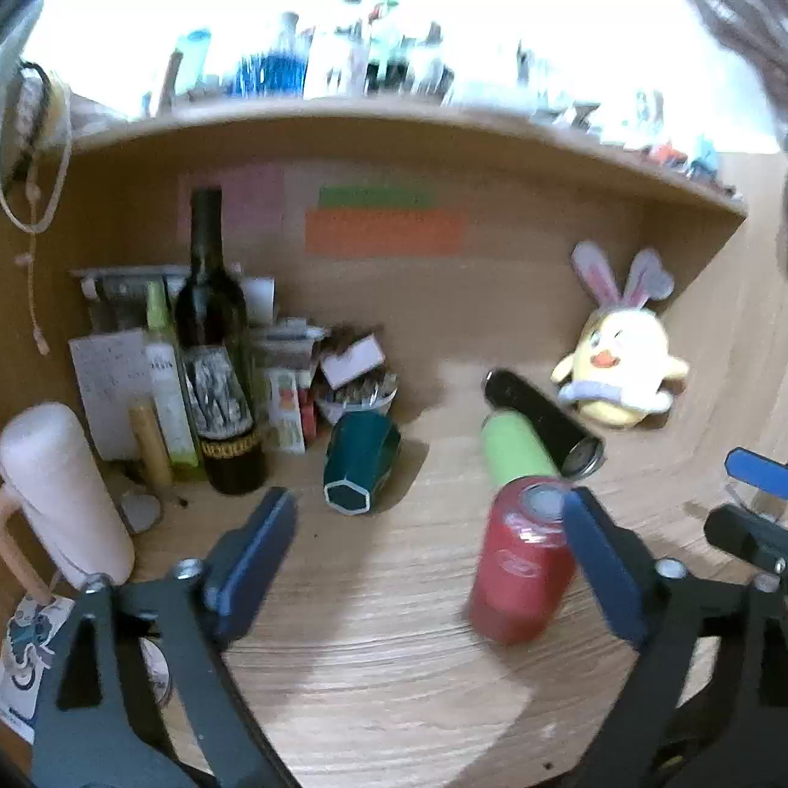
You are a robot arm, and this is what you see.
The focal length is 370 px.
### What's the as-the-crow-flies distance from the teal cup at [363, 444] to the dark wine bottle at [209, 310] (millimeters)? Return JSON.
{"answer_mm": 185}

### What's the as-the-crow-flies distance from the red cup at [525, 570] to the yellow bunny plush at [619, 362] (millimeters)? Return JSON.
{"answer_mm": 388}

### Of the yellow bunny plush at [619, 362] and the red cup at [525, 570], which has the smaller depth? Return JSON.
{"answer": "red cup"}

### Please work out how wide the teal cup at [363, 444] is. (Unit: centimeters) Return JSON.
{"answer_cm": 6.3}

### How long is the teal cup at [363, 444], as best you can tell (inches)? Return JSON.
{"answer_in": 4.1}

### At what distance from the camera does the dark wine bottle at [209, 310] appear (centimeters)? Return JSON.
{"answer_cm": 26.6}

